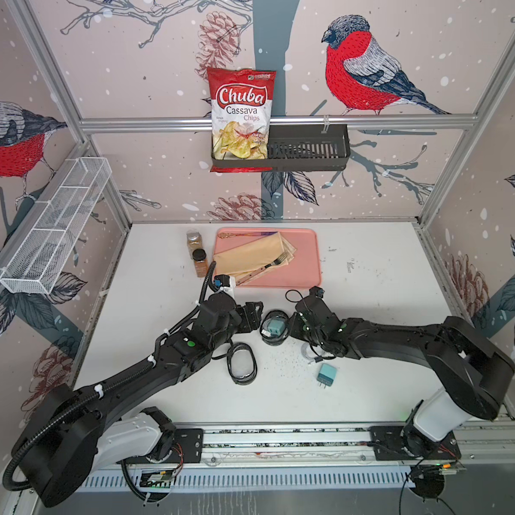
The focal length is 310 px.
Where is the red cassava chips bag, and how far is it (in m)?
(242, 101), 0.837 m
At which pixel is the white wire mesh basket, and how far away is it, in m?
(34, 265), 0.709 m
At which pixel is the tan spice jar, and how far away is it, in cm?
(194, 239), 104.5 cm
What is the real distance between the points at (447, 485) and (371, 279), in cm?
55.9
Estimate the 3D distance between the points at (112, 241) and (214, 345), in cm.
74.9
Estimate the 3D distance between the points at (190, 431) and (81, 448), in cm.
41.5
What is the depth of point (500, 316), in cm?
88.2
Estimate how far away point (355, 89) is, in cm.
90.7
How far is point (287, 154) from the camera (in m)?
1.07
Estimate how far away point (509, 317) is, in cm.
84.9
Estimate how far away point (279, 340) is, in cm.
88.3
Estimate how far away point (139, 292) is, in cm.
103.6
